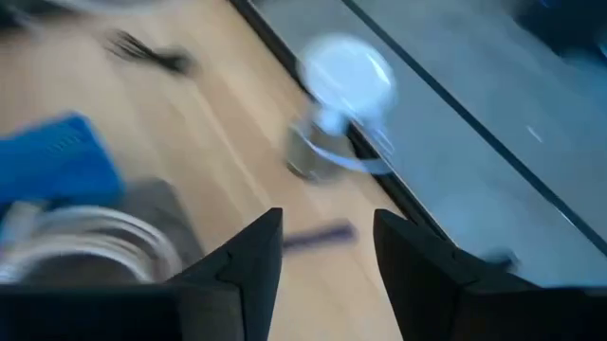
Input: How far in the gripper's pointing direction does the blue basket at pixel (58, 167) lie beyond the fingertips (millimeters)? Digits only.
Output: 258
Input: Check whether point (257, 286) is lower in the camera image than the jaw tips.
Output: yes
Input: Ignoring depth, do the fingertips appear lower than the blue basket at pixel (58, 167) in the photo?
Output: yes
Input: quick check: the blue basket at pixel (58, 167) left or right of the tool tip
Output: left
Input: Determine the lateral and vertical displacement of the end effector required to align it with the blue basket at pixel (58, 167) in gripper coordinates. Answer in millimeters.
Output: left 312, then down 75
